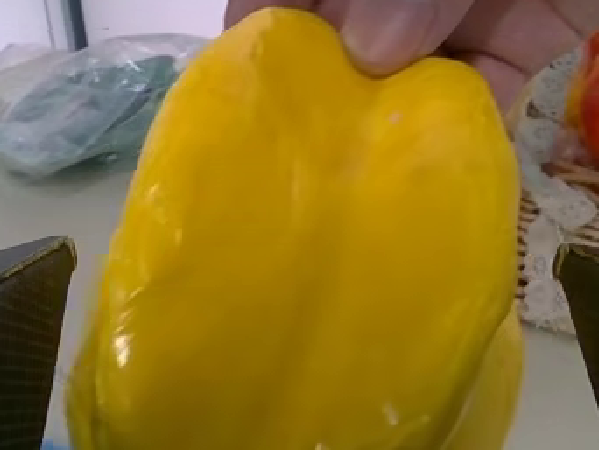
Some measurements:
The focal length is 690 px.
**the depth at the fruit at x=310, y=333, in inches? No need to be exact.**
3 inches

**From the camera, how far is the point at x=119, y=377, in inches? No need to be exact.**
3 inches

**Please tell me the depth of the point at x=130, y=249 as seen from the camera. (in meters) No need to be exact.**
0.09 meters

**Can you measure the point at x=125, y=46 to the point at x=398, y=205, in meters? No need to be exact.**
0.55 meters

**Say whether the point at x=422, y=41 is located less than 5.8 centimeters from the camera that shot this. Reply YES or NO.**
NO

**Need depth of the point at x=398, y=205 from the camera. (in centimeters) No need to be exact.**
9 centimeters

